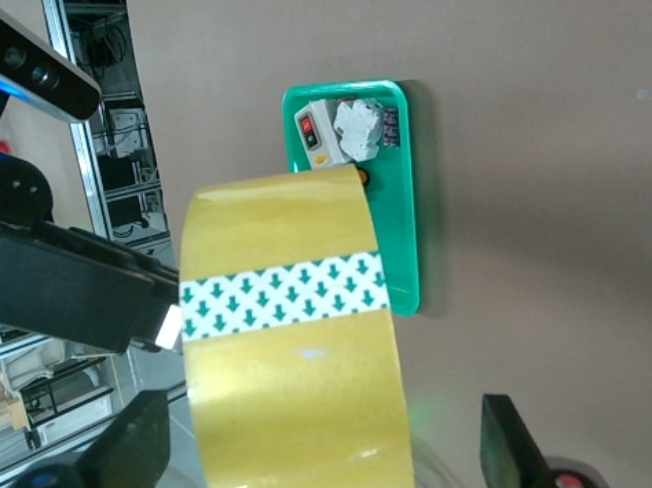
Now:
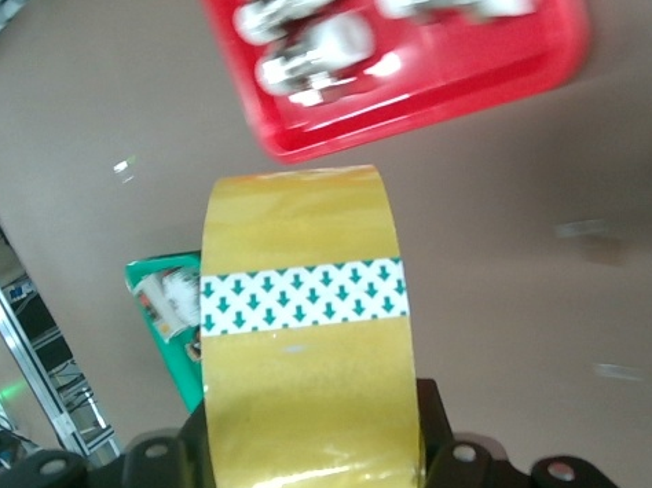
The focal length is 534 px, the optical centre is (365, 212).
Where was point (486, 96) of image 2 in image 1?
out of view
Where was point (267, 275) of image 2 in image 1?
moved
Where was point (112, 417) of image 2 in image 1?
hidden
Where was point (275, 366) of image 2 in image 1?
moved
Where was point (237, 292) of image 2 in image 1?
moved
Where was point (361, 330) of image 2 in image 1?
moved
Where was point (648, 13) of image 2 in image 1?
out of view
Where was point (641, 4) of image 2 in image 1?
out of view
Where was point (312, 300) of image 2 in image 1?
moved
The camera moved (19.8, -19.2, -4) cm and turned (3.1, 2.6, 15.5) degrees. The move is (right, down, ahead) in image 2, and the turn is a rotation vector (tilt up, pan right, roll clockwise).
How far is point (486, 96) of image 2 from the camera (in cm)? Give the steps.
Match in image 1: out of view, so can't triangulate
Depth ≈ 38.7 cm
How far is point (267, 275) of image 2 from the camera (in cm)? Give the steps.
Match in image 1: it moved, so can't triangulate
Depth ≈ 13.6 cm
